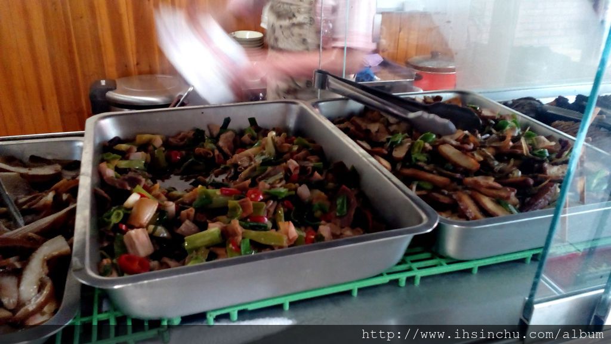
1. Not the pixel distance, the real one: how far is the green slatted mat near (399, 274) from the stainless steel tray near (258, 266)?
5.4 inches
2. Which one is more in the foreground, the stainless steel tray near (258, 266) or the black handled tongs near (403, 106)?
the stainless steel tray
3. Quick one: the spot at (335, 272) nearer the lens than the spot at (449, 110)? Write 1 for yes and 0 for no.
1
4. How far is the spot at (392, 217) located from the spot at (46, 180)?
15.0 inches
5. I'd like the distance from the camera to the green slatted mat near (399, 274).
23.0 inches
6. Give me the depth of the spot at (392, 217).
25.3 inches
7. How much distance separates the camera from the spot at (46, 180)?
28.3 inches
